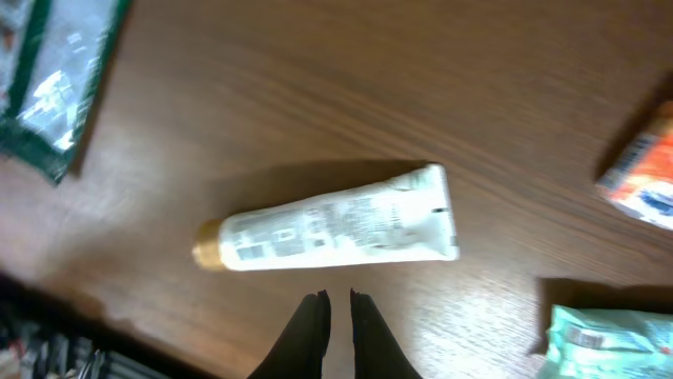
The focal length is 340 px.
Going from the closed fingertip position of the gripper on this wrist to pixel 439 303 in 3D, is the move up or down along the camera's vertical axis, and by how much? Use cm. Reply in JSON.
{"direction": "down", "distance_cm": 7.0}

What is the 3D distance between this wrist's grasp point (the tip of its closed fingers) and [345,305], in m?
0.246

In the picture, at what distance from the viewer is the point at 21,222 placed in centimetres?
38.0

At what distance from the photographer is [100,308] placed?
0.394 m

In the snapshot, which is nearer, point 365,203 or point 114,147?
point 365,203

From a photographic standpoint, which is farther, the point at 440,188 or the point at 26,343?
the point at 26,343

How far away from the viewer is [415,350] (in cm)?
32.7

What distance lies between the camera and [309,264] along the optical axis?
28.8 cm

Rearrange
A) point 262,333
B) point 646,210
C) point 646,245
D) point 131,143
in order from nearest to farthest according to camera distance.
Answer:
point 646,210, point 646,245, point 131,143, point 262,333

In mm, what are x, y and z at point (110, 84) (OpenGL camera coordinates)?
(-205, 95, -311)

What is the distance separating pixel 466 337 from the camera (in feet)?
1.025

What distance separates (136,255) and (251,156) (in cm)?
17.9

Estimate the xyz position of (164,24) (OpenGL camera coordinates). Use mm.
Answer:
(-143, 139, -287)

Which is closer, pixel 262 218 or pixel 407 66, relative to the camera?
pixel 407 66

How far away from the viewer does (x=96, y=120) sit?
325mm

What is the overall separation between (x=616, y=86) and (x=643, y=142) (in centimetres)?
4.3

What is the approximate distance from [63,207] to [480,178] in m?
0.418

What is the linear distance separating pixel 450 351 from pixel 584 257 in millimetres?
142

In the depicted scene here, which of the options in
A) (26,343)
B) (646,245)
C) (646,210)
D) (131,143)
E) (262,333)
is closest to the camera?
(646,210)

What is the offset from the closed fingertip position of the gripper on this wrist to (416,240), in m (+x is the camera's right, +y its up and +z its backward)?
(0.066, -0.006, -0.174)

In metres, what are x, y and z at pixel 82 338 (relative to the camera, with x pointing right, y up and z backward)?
(-0.292, -0.174, -0.393)

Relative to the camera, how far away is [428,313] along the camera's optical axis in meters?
0.313

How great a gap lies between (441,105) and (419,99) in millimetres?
18

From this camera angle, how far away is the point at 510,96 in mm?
252

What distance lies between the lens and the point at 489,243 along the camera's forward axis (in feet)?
0.933

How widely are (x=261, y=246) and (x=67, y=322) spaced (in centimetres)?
30.4

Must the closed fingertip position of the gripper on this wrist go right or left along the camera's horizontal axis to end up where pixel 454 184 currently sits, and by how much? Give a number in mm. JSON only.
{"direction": "right", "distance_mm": 99}
